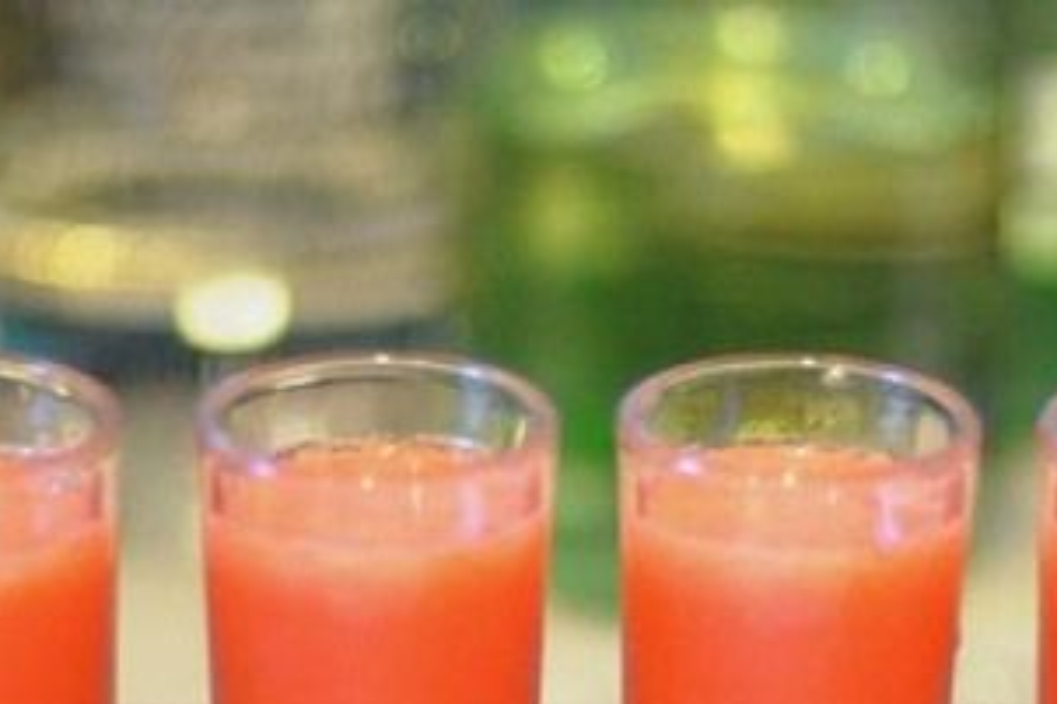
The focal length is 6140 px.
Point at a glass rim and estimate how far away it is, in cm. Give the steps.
Location: (796, 362)
Edge pixels: (624, 394), (971, 404)
Apparent span = sqrt((971 - 624)**2 + (404 - 394)**2) = 347 px
Real span ~ 3.9 cm
Distance = focal length * real span / apparent span = 6140 * 3.9 / 347 = 69.0 cm
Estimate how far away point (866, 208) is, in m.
0.869
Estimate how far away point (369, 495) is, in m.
0.682
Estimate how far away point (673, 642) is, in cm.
68.7
